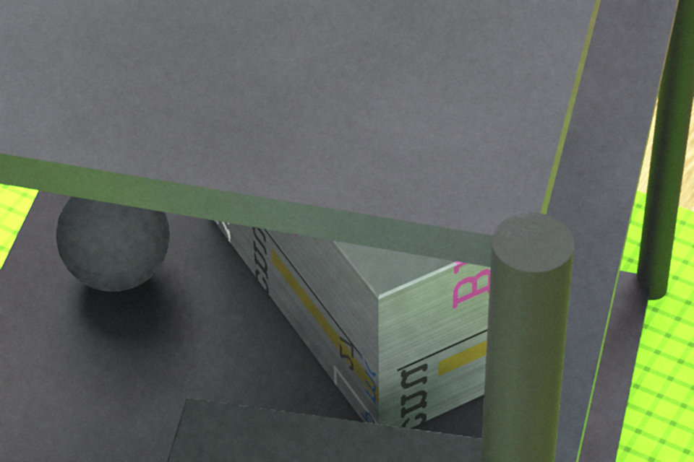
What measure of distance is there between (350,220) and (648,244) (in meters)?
0.667

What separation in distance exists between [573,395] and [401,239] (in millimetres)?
305

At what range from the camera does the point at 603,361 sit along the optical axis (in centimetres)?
109.2

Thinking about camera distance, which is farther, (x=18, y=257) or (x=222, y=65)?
(x=18, y=257)

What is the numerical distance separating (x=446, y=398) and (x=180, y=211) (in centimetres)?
28.7

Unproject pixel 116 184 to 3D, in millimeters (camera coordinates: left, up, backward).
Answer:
(49, 10, -464)

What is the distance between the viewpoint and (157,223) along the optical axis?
30.11 inches

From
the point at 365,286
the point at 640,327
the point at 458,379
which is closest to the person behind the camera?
the point at 365,286

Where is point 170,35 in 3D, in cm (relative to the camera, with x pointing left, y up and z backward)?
(3.9, 4.4, -49.1)

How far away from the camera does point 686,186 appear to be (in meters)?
2.176

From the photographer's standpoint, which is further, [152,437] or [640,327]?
[640,327]

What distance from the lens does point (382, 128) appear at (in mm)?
470

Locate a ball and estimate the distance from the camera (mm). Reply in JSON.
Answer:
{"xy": [111, 243], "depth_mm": 755}

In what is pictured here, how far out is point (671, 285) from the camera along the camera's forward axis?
1.139 m

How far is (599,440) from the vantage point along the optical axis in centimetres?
105.7

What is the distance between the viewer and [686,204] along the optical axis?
84.99 inches

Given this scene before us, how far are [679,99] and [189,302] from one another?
340mm

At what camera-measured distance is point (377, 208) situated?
0.453m
